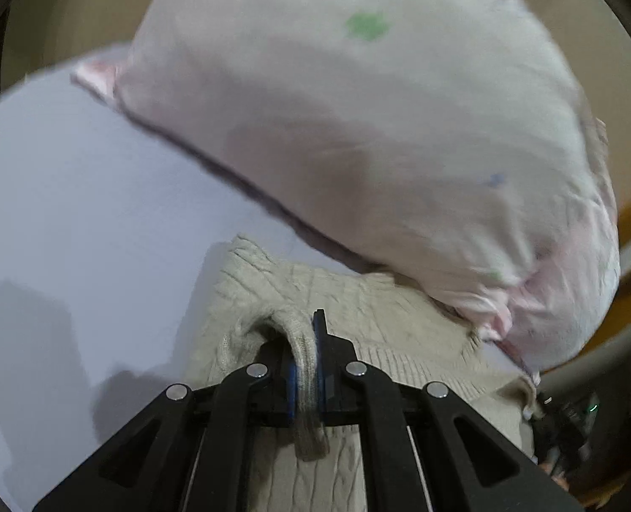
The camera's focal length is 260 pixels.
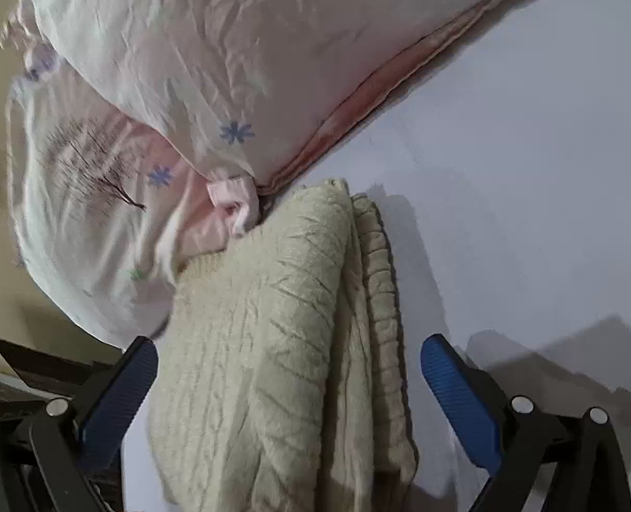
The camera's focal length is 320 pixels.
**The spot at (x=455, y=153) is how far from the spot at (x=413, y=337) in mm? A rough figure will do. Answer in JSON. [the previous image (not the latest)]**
{"result_mm": 147}

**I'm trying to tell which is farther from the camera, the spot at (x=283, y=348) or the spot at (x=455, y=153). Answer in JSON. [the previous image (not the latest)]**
{"result": "spot at (x=455, y=153)"}

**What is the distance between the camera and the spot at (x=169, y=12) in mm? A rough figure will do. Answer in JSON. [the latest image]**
{"result_mm": 123}

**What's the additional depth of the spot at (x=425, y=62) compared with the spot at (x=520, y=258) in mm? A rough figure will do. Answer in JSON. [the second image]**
{"result_mm": 63}

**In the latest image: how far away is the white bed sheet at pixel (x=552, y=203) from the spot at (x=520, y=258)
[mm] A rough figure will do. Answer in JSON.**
{"result_mm": 28}

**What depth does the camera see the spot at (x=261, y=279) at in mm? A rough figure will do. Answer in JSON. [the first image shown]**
{"result_mm": 146}

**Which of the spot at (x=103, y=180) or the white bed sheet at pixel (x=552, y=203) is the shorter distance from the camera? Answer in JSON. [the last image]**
{"result": "white bed sheet at pixel (x=552, y=203)"}

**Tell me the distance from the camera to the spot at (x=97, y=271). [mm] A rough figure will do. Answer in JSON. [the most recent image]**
{"result_mm": 332}

